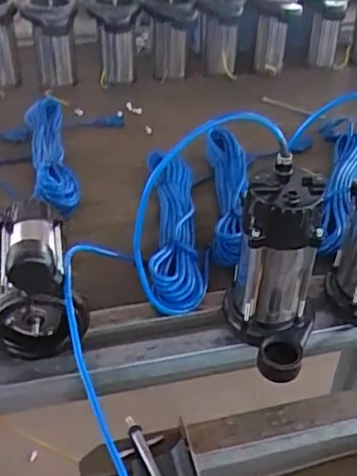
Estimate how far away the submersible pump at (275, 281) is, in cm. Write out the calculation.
Opposite edges: (307, 169), (267, 379)
Physical size ≈ 27.0 cm
Size in pixels = √((307 - 267)² + (379 - 169)²) = 214 px
Focal length ≈ 580 px
Depth = focal length · physical size / size in pixels = 580 · 27.0 / 214 = 73.2 cm
